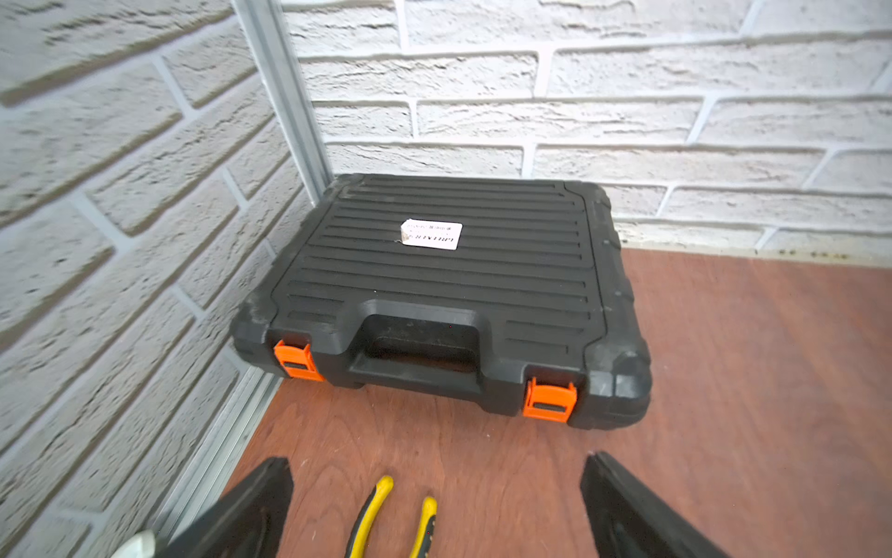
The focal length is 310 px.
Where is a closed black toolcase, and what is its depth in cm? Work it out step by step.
Pixel: (449, 289)
Edges: (280, 252), (636, 314)
Size in the image = sqrt((636 - 280)**2 + (314 - 252)**2) = 361 px
Physical size ~ 34.9 cm
Depth = focal length * physical size / size in the image = 310 * 34.9 / 361 = 30.0 cm
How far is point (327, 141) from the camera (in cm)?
45.5
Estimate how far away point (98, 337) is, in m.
0.232
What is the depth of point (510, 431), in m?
0.281
